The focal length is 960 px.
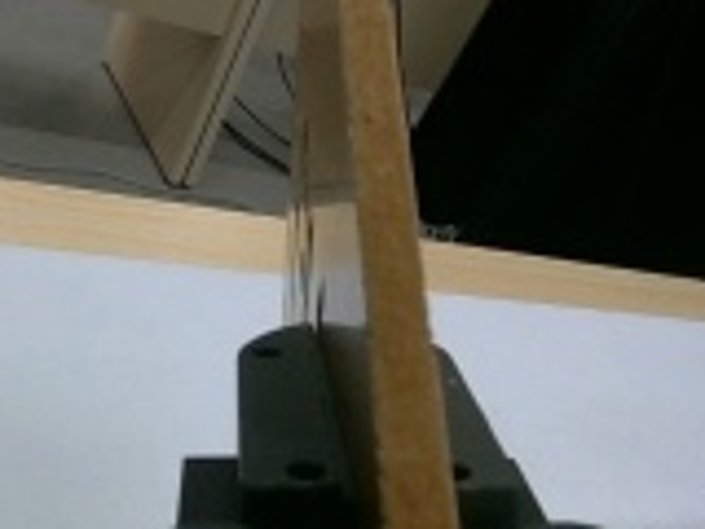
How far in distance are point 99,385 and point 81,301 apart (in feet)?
0.15

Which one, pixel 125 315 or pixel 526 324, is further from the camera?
pixel 526 324

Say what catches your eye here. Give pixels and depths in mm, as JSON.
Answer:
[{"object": "trivet", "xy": [376, 209], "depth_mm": 80}]

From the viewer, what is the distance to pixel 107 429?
1.047 ft

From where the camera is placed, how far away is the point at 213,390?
36.5 cm

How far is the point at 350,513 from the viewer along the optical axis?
7.9cm

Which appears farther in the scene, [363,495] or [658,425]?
[658,425]

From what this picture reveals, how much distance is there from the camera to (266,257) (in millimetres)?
509

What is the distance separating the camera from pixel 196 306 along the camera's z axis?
40.4 cm

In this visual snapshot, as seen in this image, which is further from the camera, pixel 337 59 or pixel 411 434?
pixel 337 59

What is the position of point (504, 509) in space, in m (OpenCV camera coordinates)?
(0.012, 0.020, 0.078)

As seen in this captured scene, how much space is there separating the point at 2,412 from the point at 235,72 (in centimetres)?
155.4

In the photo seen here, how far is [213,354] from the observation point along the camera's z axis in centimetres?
38.4

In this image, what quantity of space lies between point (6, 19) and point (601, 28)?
1.39 meters

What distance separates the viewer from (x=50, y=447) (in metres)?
0.30

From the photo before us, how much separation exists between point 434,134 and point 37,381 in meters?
1.50

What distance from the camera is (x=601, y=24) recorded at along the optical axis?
1609 millimetres

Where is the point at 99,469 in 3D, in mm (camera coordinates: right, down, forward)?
(-84, 68, 304)
